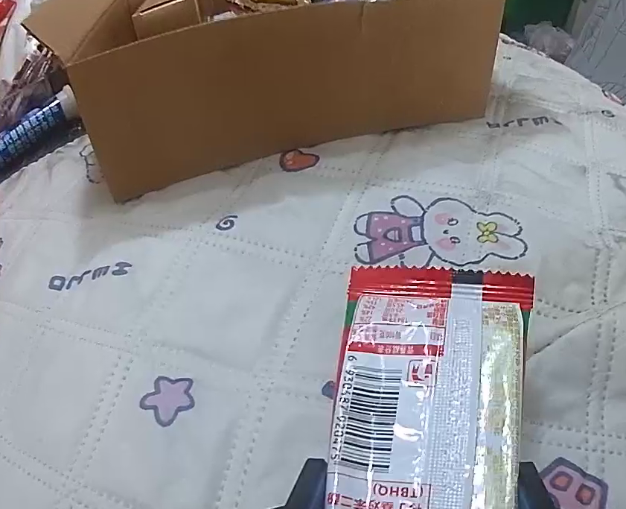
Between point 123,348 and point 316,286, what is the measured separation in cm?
8.5

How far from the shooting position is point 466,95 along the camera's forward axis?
0.26m

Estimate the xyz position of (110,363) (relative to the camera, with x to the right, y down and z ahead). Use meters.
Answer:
(-0.086, 0.040, 0.174)

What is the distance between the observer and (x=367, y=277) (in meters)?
0.14

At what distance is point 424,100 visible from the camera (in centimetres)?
25.5

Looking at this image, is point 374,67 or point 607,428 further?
point 374,67

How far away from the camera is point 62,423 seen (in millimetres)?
157

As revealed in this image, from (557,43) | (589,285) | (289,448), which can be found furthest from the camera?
(557,43)

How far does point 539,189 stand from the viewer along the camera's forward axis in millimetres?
220

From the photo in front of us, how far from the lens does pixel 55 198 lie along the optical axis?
0.869 ft

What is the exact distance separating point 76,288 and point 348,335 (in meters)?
0.15

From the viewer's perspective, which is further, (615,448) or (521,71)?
(521,71)

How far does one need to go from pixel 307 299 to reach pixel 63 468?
120mm

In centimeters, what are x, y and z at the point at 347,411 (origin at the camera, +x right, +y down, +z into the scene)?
(0.8, 4.1, 11.4)

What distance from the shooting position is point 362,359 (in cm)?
12.4

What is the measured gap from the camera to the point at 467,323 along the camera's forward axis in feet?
0.41

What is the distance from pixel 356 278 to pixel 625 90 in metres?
0.63
